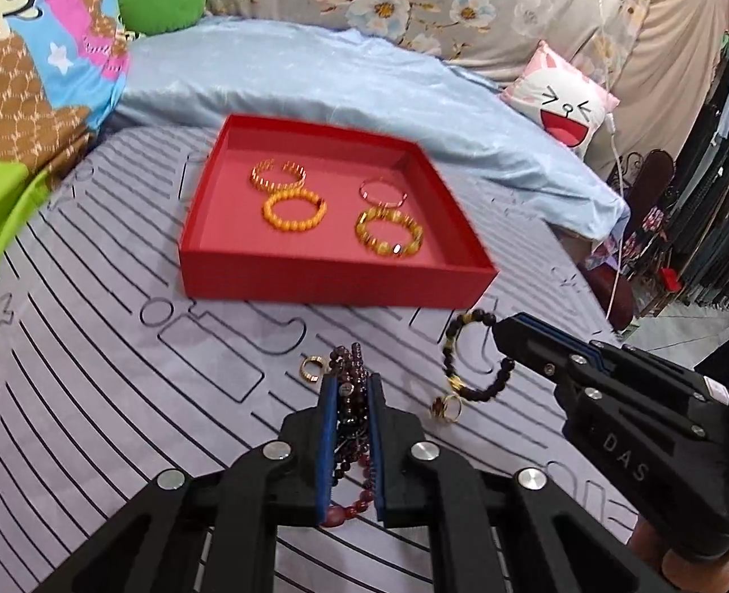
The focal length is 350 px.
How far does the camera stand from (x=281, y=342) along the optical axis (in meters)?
0.233

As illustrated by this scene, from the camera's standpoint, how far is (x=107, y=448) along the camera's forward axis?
0.482 ft

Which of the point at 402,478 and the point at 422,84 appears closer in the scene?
the point at 402,478

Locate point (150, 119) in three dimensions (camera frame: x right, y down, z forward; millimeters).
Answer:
(-324, -272, 407)

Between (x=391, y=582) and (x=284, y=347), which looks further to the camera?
(x=284, y=347)

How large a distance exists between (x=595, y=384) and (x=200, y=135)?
478 millimetres

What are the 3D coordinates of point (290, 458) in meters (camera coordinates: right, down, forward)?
(-0.017, 0.039, 0.076)

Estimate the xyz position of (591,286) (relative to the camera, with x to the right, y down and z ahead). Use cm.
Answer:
(73.7, -3.0, 95.6)

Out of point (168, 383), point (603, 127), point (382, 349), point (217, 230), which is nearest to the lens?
point (168, 383)

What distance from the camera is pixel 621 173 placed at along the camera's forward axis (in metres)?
1.165

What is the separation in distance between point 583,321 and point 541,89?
1037mm

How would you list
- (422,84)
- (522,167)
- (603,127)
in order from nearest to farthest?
(522,167) < (422,84) < (603,127)

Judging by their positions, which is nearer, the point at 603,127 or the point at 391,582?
the point at 391,582

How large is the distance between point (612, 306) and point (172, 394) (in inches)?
49.29

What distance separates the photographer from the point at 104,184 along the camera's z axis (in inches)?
10.97

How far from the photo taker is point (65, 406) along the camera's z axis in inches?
5.85

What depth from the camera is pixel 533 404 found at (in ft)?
0.846

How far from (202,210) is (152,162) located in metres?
0.149

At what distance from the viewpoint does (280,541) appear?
0.492 feet

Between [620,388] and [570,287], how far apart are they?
0.338 meters

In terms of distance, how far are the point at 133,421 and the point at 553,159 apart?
93.0 centimetres

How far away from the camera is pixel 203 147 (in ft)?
1.208

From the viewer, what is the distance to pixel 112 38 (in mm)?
395
